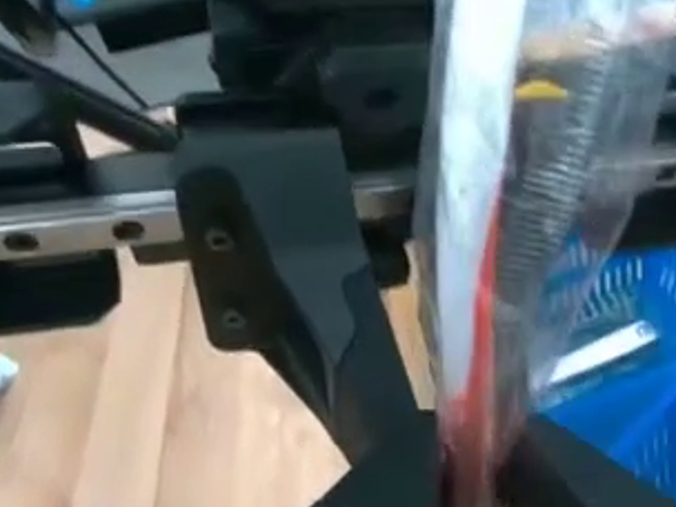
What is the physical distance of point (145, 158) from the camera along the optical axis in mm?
160

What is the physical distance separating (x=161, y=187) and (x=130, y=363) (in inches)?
12.91

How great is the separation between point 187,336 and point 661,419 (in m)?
0.29

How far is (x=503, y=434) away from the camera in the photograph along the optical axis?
0.09 m

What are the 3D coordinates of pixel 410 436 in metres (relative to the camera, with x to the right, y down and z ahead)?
(0.010, 0.024, 0.092)

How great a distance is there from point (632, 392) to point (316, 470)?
0.531ft

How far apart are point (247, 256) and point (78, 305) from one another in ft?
0.16

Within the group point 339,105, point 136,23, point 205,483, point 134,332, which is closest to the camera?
point 339,105

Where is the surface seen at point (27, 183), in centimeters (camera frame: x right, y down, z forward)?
(-6.1, -1.3, 15.2)

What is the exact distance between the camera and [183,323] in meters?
0.48

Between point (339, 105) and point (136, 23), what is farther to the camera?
point (136, 23)

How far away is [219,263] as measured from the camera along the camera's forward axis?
0.15 meters

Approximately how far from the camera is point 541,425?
0.307 ft

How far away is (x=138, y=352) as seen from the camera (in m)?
0.46

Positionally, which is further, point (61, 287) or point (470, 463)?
point (61, 287)

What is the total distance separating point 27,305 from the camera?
0.546ft

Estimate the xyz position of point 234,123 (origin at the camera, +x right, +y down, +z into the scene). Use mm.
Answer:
(-19, -25, 145)

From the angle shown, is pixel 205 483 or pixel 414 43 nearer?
pixel 414 43

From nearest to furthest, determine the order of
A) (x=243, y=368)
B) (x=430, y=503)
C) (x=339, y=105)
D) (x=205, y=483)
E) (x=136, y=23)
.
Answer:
(x=430, y=503), (x=339, y=105), (x=205, y=483), (x=243, y=368), (x=136, y=23)

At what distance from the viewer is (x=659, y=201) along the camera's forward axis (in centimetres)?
18.0

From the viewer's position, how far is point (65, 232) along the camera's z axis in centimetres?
15.1

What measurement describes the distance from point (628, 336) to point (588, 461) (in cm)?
31.4

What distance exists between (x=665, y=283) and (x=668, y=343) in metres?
0.04
